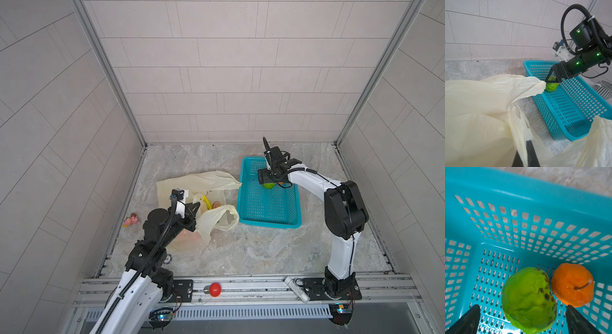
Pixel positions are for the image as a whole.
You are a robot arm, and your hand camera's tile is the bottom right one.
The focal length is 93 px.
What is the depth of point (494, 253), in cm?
17.1
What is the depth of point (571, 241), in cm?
10.3
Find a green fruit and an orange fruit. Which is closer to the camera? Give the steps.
Green fruit: at (528, 300), depth ≈ 9.5 cm
Orange fruit: at (572, 285), depth ≈ 12.0 cm
Comparison: 9.5 < 12.0
Closer: green fruit
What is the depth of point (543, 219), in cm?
8.3
